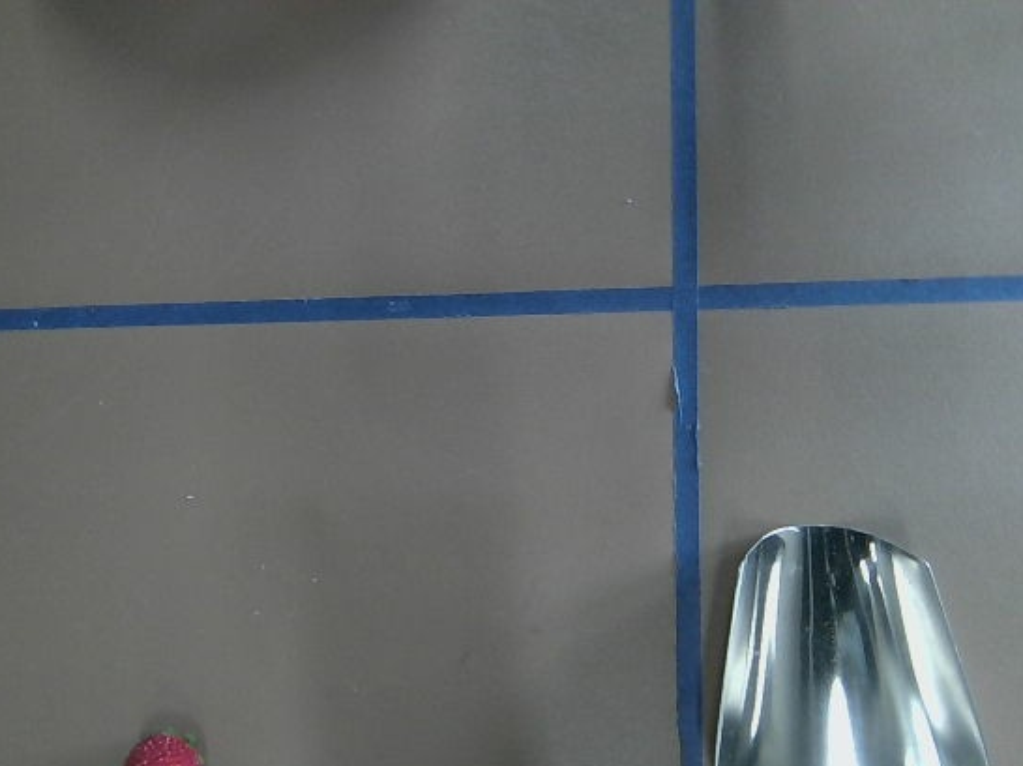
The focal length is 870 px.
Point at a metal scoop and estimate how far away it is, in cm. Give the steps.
Pixel: (851, 721)
Edges: (720, 712), (973, 712)
Size in the image = 973 - 720 = 253 px
Physical size ≈ 9.3 cm
Depth = focal length · physical size / size in the image = 870 · 9.3 / 253 = 32.0 cm
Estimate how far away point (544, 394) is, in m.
0.364
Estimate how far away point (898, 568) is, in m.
0.335
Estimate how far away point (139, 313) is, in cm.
38.6
